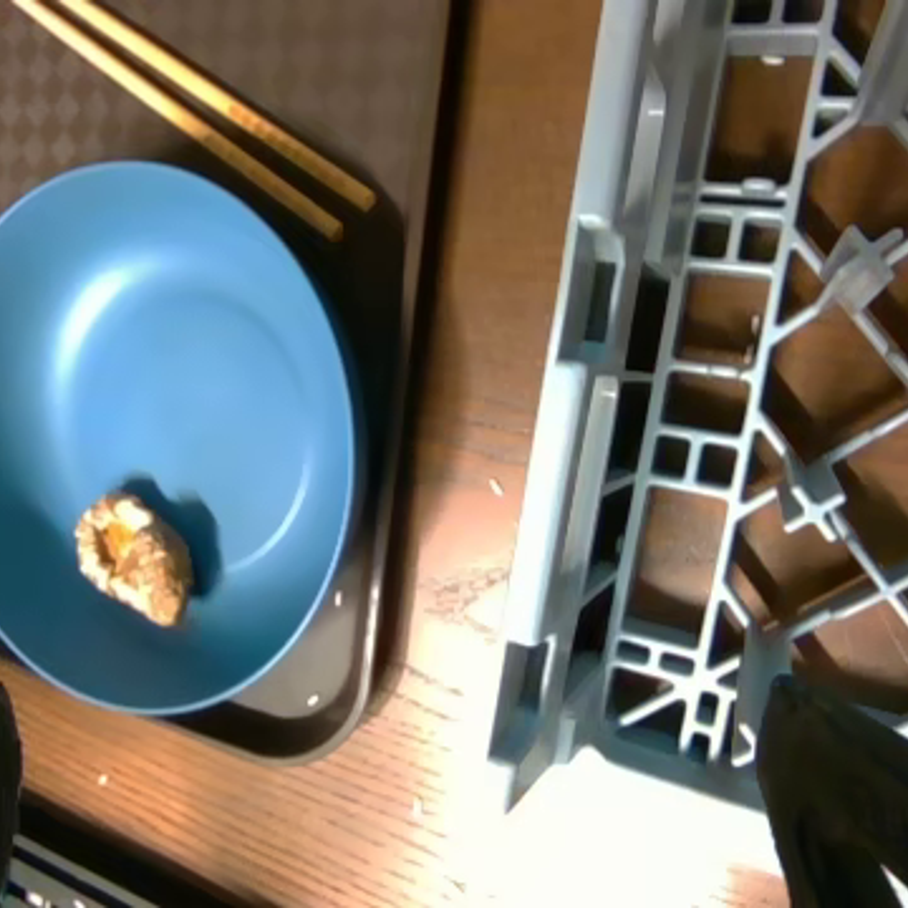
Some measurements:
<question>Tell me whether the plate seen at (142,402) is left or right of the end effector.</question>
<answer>left</answer>
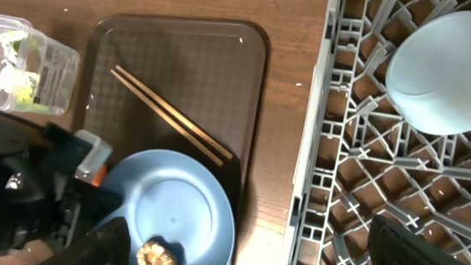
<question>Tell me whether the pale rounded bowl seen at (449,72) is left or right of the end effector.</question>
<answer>right</answer>
